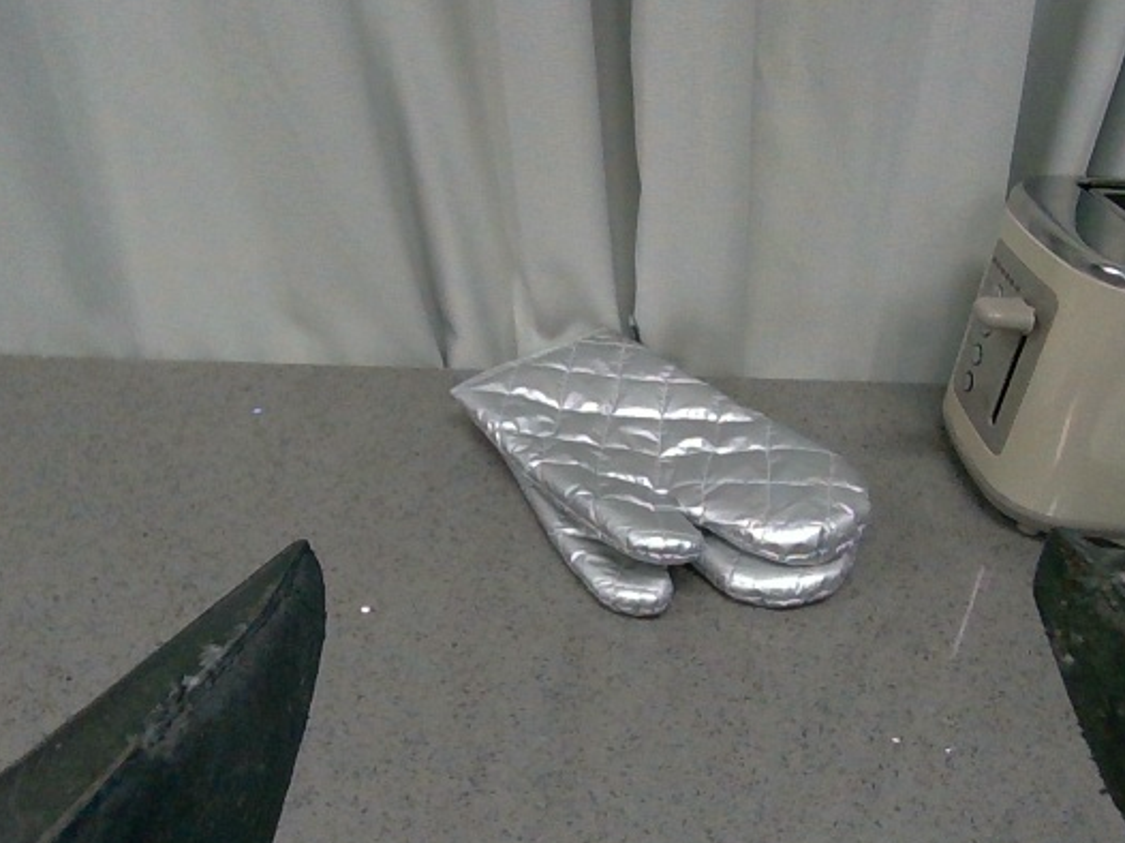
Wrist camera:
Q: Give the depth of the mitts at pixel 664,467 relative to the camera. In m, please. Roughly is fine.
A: Approx. 0.54m
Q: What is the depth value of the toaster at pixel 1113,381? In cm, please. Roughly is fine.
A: Approx. 46cm
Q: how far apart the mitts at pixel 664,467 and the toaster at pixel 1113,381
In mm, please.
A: Approx. 255mm
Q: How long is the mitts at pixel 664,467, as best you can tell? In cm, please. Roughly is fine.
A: Approx. 28cm
